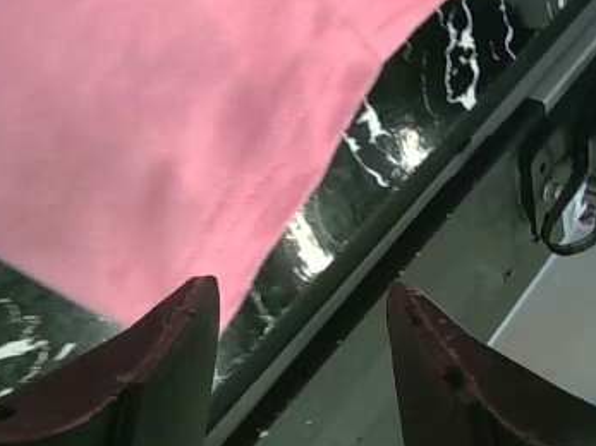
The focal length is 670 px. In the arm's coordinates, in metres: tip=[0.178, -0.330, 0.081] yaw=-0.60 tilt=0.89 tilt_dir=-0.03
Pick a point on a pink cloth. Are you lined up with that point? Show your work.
Pink cloth: at (93, 23)
Spot straight below the gripper: (150, 215)
Offset right in the image ≈ -0.007 m
Offset up in the image ≈ 0.052 m
Image right, in the arm's axes = (cos(yaw), sin(yaw)) = (cos(-0.60), sin(-0.60)) = (0.825, -0.565)
Image up, in the arm's axes = (-sin(yaw), cos(yaw)) = (0.565, 0.825)
Move = offset right · image right + offset up · image up = -0.007 · (0.825, -0.565) + 0.052 · (0.565, 0.825) = (0.024, 0.047) m
Goal = tip + move = (0.178, -0.330) + (0.024, 0.047) = (0.202, -0.283) m
Length of the move = √(0.024² + 0.047²) = 0.053 m
Lined up (within 0.02 m)? 0.053 ≥ 0.02, so no
